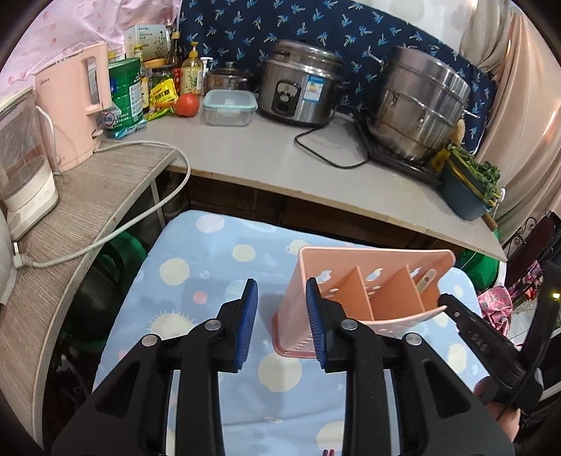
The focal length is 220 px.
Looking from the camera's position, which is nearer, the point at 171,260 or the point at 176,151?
the point at 171,260

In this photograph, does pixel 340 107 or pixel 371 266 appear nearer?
pixel 371 266

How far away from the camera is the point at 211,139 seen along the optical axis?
0.47m

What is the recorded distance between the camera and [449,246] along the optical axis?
1.887ft

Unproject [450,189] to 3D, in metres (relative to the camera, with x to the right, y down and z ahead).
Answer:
(0.522, -0.116, 0.510)

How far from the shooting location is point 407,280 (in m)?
0.19

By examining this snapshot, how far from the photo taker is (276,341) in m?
0.24

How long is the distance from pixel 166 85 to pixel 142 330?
70.5 cm

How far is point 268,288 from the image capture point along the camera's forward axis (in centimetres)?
29.2

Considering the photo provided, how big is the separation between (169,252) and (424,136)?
2.140ft

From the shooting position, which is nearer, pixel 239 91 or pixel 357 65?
pixel 239 91

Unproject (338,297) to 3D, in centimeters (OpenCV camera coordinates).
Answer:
(5.8, 7.2, 20.7)

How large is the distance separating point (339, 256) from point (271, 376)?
0.17m

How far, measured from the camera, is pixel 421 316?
5.34 inches

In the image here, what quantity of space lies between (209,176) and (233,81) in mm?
488

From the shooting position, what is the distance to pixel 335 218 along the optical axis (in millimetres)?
575

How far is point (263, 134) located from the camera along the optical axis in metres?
0.53
